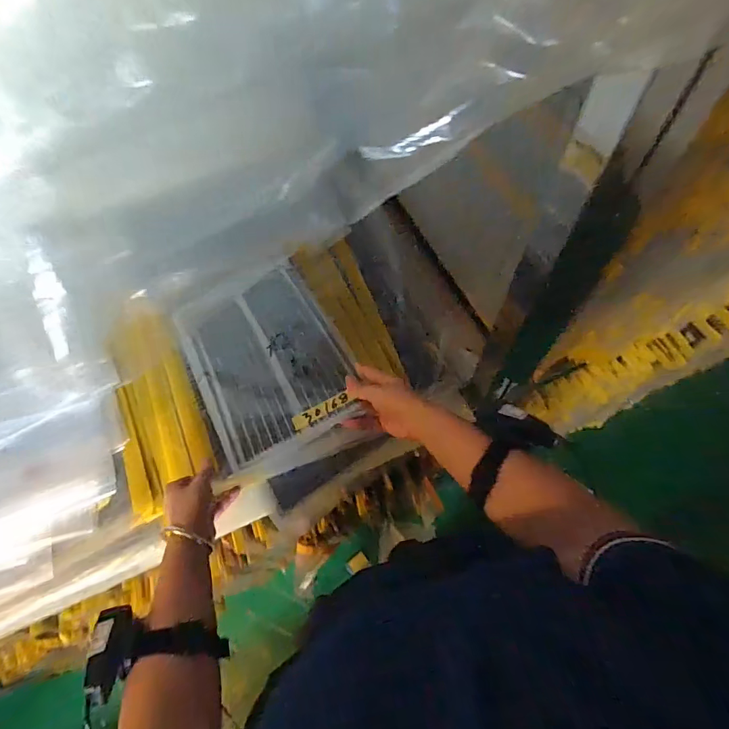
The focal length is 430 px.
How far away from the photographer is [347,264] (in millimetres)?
809

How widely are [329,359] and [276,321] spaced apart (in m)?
0.119

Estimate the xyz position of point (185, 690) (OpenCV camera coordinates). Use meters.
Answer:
(-0.151, 0.275, 0.368)

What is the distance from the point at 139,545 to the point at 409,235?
0.694m

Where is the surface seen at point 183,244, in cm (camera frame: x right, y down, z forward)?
(-33.1, -22.0, 79.7)

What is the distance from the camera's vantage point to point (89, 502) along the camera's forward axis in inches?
24.68

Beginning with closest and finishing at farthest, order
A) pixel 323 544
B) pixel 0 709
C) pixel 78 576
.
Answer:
pixel 78 576 < pixel 323 544 < pixel 0 709

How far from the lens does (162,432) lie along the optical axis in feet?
2.200

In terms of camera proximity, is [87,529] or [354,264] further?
[354,264]

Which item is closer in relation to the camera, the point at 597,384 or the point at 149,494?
the point at 149,494

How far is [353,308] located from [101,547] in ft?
1.707

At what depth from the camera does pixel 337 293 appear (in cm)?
78.7

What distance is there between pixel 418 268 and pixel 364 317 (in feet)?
0.493

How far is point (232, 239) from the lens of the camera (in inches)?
32.33

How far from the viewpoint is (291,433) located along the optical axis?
54.8 cm

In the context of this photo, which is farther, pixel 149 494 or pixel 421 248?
pixel 421 248

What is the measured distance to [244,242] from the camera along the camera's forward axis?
82.7 centimetres

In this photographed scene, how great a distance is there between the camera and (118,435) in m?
0.672

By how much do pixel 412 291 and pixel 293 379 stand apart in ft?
0.989

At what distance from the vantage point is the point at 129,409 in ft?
2.279

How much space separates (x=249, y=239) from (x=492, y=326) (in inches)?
18.86

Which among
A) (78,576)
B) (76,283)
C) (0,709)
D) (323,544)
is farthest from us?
(0,709)

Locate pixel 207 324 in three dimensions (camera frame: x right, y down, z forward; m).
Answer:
(-0.246, -0.062, 0.680)
